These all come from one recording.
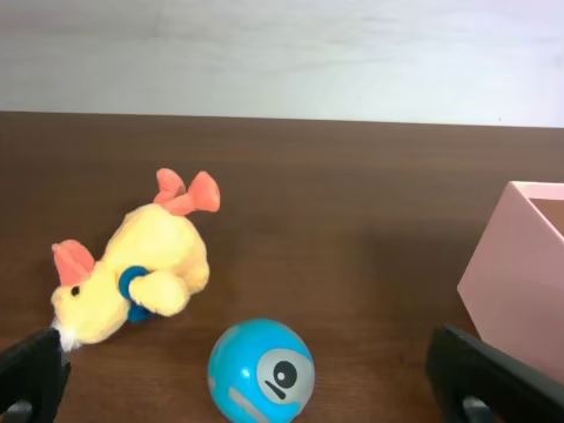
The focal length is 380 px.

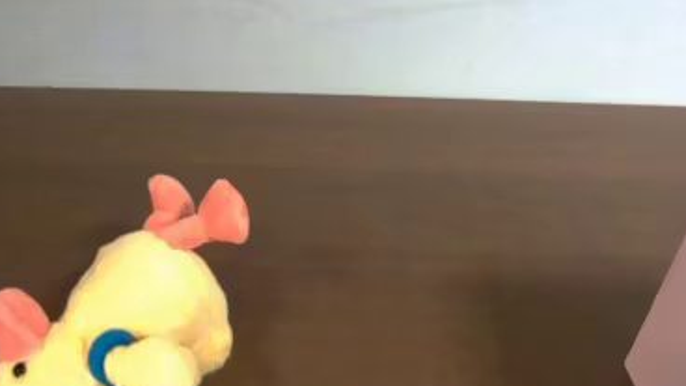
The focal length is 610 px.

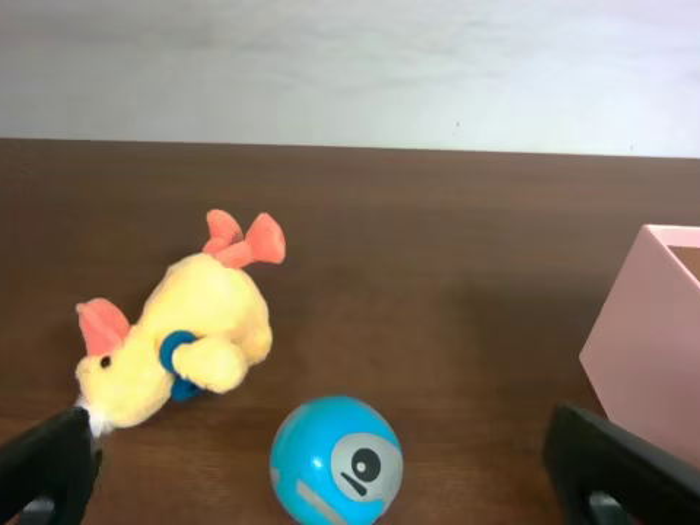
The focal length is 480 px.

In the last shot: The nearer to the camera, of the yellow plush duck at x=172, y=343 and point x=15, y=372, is the yellow plush duck at x=172, y=343.
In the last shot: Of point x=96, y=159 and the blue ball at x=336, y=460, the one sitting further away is point x=96, y=159.
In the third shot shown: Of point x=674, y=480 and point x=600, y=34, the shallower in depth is point x=674, y=480.
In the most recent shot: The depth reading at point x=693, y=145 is 60 centimetres.
